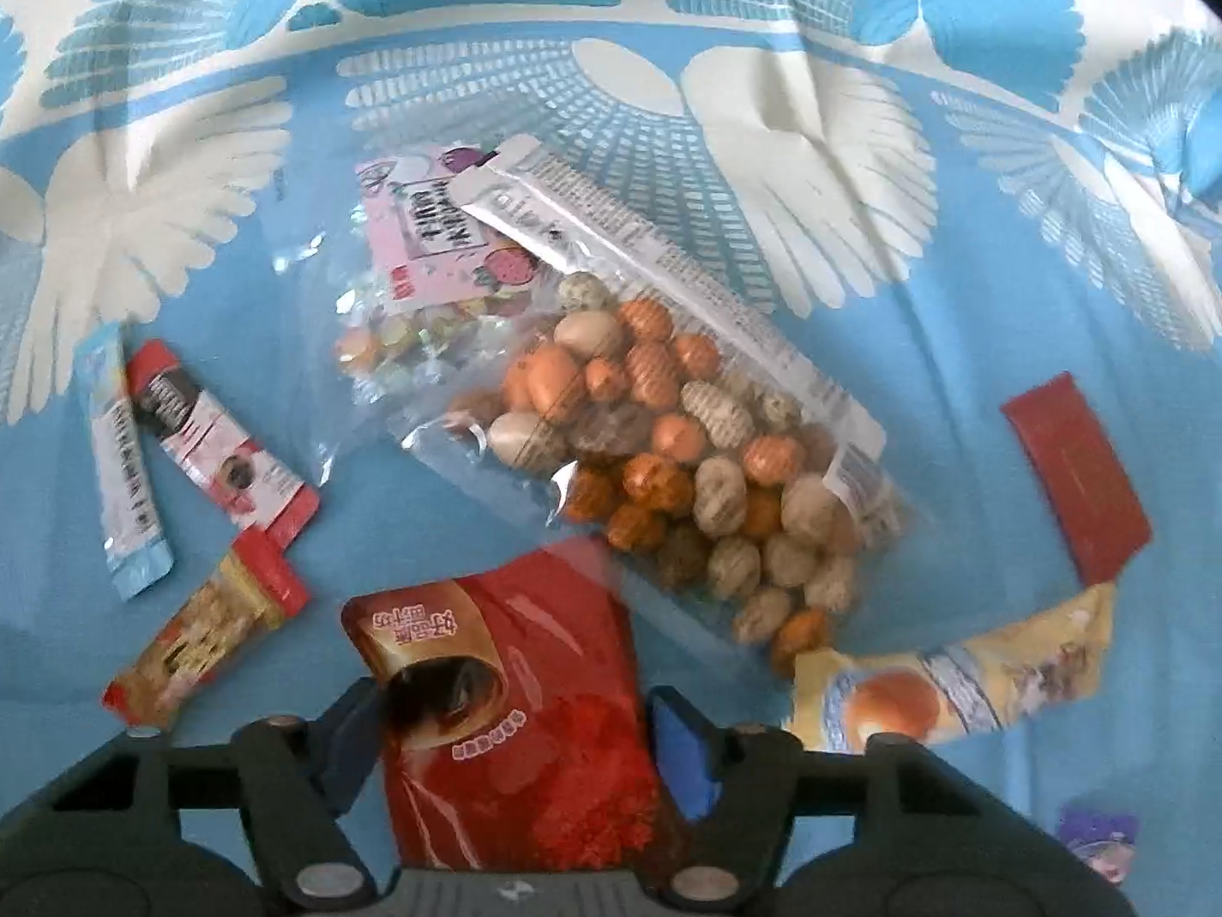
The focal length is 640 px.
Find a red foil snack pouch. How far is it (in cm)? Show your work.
Position in the image: (517, 763)
Edges: (384, 768), (640, 703)
Span in the image = √((640 - 384)² + (768 - 703)²) = 264 px
True span ≈ 6.1 cm
Distance from the camera = focal length · true span / span in the image = 640 · 6.1 / 264 = 14.8 cm
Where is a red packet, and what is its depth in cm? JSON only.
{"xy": [260, 491], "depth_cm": 17.7}
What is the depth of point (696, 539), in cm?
16.2
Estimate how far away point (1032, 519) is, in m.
0.173
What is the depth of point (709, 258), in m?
0.198
